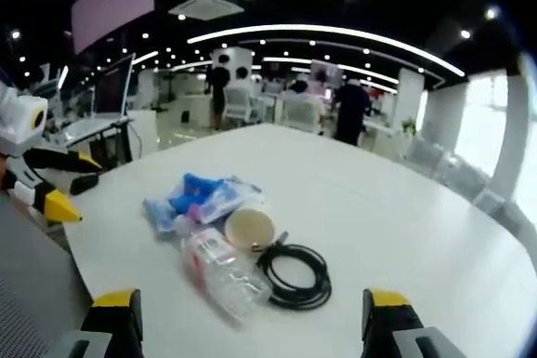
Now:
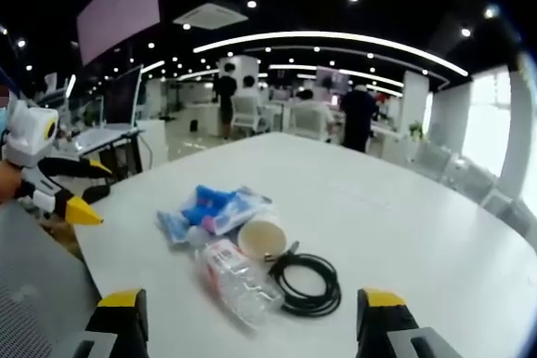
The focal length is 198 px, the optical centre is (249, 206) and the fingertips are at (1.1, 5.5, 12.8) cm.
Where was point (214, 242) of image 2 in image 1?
[200, 231]
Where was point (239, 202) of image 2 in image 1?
[226, 191]
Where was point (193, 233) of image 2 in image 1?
[179, 222]
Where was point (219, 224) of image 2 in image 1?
[206, 212]
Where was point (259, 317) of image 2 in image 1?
[246, 309]
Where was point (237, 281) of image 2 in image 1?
[223, 271]
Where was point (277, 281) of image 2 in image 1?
[265, 272]
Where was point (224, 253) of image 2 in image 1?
[210, 242]
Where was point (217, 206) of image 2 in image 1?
[204, 194]
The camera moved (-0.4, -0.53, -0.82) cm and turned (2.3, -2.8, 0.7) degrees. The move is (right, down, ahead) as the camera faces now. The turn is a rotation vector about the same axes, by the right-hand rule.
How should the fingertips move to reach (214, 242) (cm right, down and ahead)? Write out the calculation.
In image 1: (200, 231)
Lens distortion: small
With the camera's turn undone = (200, 231) rotated by (-2.3, 2.8, -0.7) degrees = (210, 239)
Parallax in x = 210 - 214 = -4 px, too small to triangulate
Depth ~ 26.2 cm
Right of the camera ~ -4.8 cm
Down from the camera ~ 4.9 cm
Offset = (right, down, depth) - fingertips = (-4.8, 4.9, 26.2) - (1.1, 5.5, 12.8) = (-5.9, -0.6, 13.4) cm
Would closing now pinch that exact spot? no
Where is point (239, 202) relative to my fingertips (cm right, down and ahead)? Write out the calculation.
In image 1: (226, 191)
Lens distortion: small
With the camera's turn undone = (226, 191) rotated by (-2.3, 2.8, -0.7) degrees = (236, 199)
Parallax in x = 236 - 239 = -3 px, too small to triangulate
Depth ~ 28.1 cm
Right of the camera = (x - centre x) * depth / focal length = (239 - 249) * 28.1 / 198 = -1.4 cm
Down from the camera = (y - centre y) * depth / focal length = (202 - 206) * 28.1 / 198 = -0.6 cm
Offset = (right, down, depth) - fingertips = (-1.4, -0.6, 28.1) - (1.1, 5.5, 12.8) = (-2.5, -6.1, 15.3) cm
Would closing now pinch that exact spot? no
